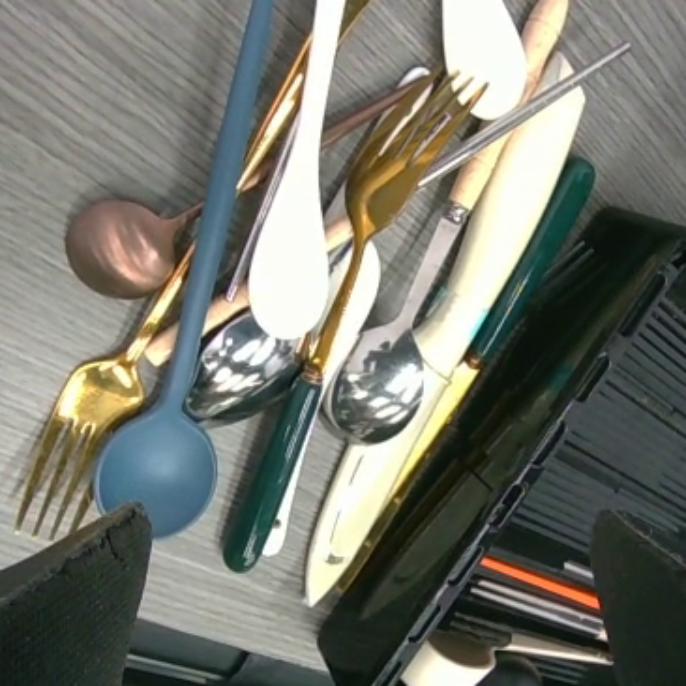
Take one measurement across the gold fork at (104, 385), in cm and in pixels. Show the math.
Physical size: about 2.2 cm
Edge pixels: (76, 371), (140, 405)
Apparent size = sqrt((140 - 76)^2 + (405 - 371)^2) = 72 px
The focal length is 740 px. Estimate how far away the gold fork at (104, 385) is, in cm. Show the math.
Distance = focal length * physical size / apparent size = 740 * 2.2 / 72 = 22.6 cm
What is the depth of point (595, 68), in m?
0.240
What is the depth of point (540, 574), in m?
0.360
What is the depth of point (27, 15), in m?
0.183
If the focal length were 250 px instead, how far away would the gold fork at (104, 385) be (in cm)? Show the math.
Distance = focal length * physical size / apparent size = 250 * 2.2 / 72 = 7.6 cm
